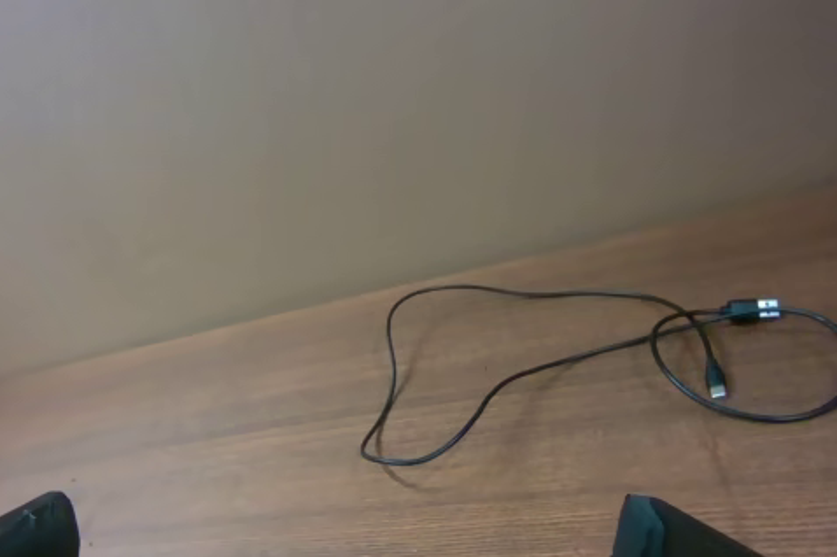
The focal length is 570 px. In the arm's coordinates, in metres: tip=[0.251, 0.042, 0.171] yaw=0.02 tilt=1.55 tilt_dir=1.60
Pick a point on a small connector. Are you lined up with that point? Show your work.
Small connector: at (748, 312)
Where the gripper would land if lowered straight down: below the picture
Error right in the picture ≈ 0.223 m
Error up in the picture ≈ 0.280 m
Picture right, in the arm's axes = (cos(yaw), sin(yaw)) = (cos(0.02), sin(0.02)) = (1.000, 0.020)
Picture up, in the arm's axes = (-sin(yaw), cos(yaw)) = (-0.020, 1.000)
Move = error right × picture right + error up × picture up = 0.223 × (1.000, 0.020) + 0.280 × (-0.020, 1.000) = (0.217, 0.284) m
New position = tip + move = (0.251, 0.042) + (0.217, 0.284) = (0.468, 0.326) m
Distance to move = √(0.217² + 0.284²) = 0.357 m
Lined up (within 0.02 m)? 0.357 ≥ 0.02, so no
